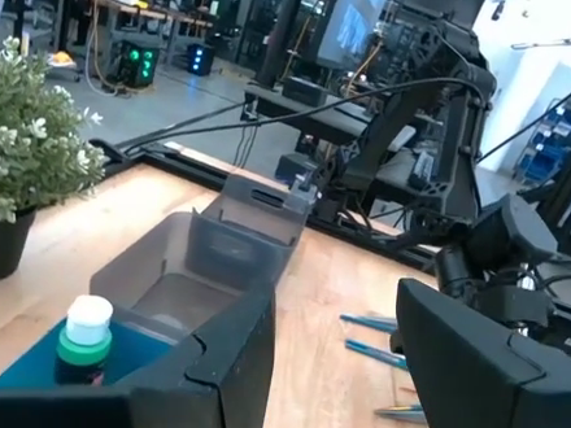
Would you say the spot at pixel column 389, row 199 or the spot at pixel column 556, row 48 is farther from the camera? spot at pixel column 556, row 48
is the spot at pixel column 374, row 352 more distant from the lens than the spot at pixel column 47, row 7 No
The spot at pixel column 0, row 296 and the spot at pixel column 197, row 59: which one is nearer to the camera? spot at pixel column 0, row 296
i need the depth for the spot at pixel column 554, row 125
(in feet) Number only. 13.8
